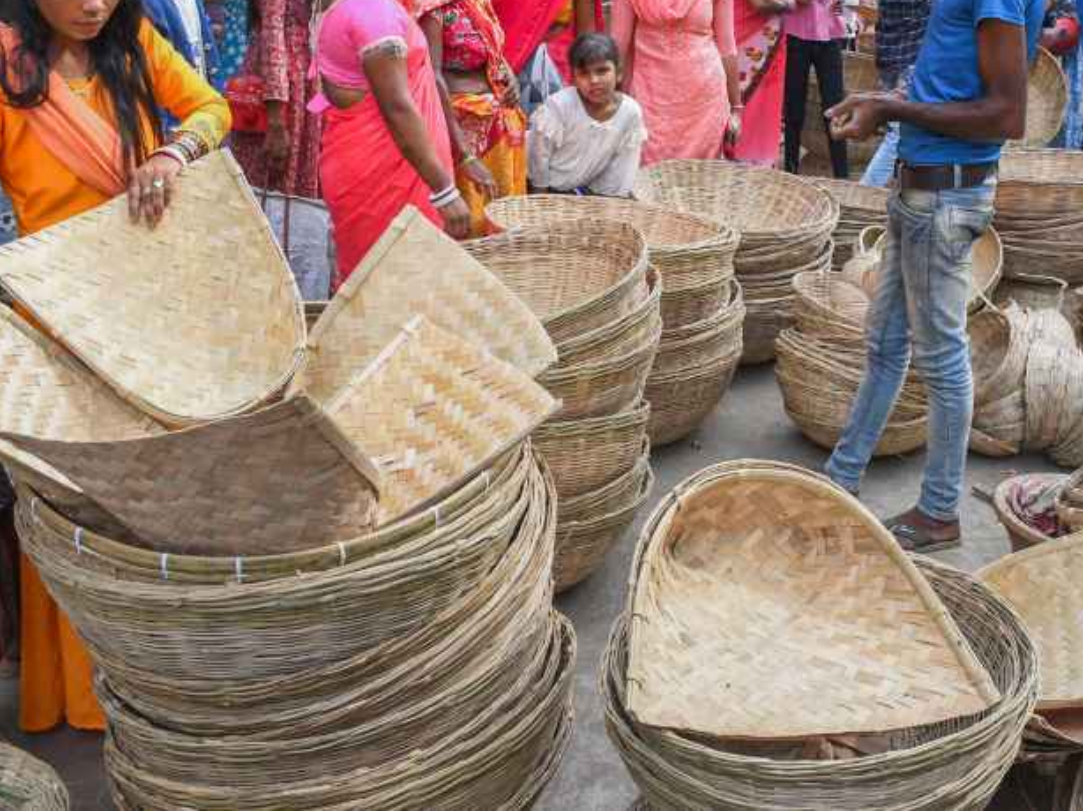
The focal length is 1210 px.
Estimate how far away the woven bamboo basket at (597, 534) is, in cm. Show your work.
Edges: (647, 459), (556, 591)
Actual size: about 36.9 cm
Size in pixels = sqrt((647 - 556)^2 + (591 - 459)^2) = 160 px
Depth = focal length * actual size / size in pixels = 1210 * 36.9 / 160 = 279.1 cm
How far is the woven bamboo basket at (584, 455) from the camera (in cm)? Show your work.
Edges: (534, 444), (649, 419)
Actual size: about 26.4 cm
Size in pixels = sqrt((649 - 534)^2 + (444 - 419)^2) = 118 px
Depth = focal length * actual size / size in pixels = 1210 * 26.4 / 118 = 270.7 cm
